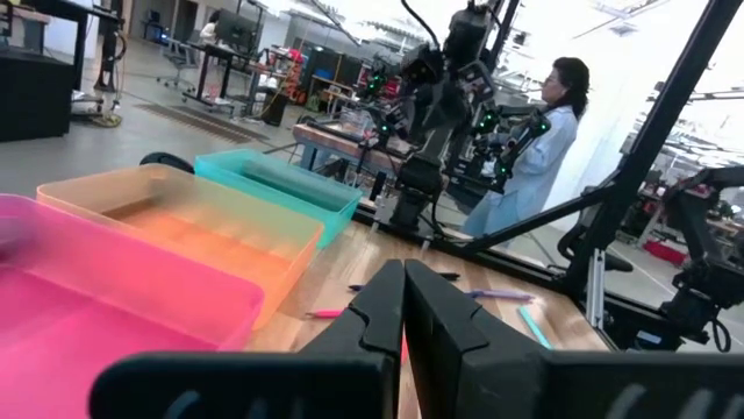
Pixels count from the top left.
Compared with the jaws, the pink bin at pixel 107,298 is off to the left.
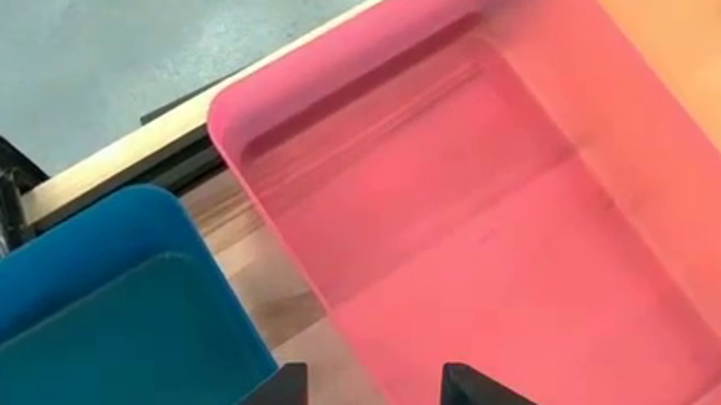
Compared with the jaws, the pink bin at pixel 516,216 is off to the right.
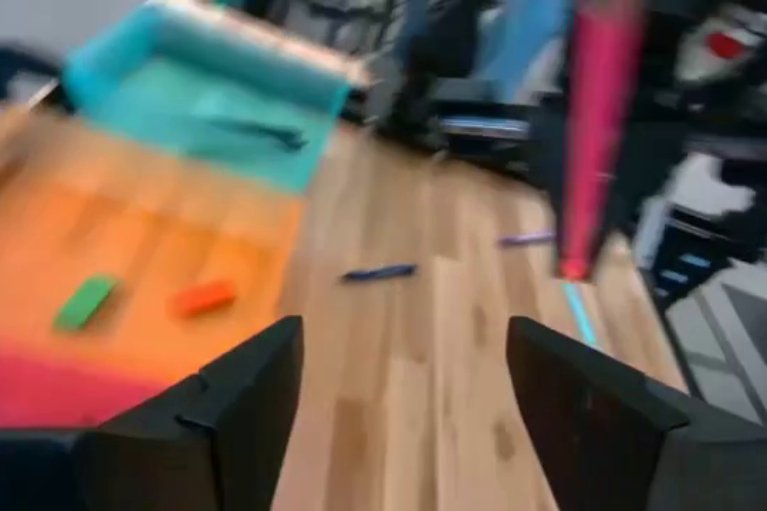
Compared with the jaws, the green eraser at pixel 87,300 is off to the left.
